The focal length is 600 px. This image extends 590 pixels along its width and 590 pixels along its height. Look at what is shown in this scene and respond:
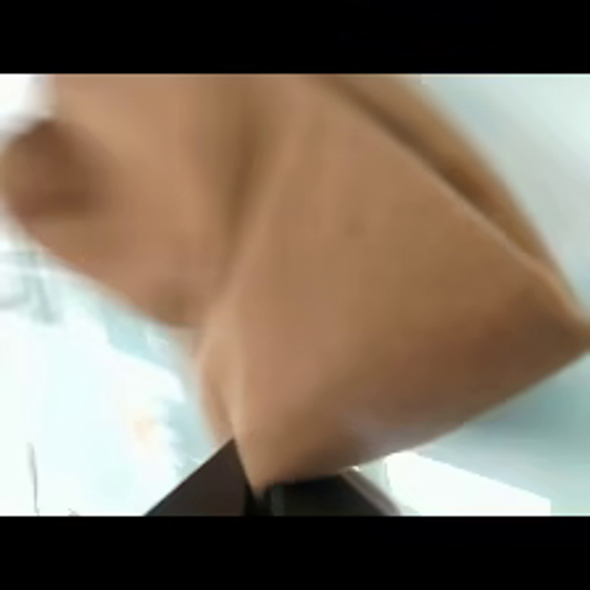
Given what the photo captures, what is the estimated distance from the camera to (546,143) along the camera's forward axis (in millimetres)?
167

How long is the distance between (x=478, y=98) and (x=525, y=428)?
0.10 meters

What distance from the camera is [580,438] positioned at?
184 millimetres

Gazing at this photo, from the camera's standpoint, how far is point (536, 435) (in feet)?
0.64

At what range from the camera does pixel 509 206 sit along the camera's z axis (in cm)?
18.1

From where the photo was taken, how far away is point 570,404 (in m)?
0.18

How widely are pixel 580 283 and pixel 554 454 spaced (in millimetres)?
57

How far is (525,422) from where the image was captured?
7.77 inches

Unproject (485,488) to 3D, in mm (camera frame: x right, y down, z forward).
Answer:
(83, 58, 218)

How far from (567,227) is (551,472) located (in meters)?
0.08

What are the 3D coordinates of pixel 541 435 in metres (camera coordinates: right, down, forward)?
(0.092, 0.035, 0.194)

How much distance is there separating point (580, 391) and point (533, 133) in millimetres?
77

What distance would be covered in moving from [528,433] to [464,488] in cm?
3.9

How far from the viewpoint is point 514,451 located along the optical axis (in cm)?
20.4

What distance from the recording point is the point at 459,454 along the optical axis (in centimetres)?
22.3

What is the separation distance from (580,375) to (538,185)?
0.187 feet

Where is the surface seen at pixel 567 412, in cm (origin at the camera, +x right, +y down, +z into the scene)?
(9.5, 2.6, 18.5)

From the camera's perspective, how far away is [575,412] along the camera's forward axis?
0.602 feet
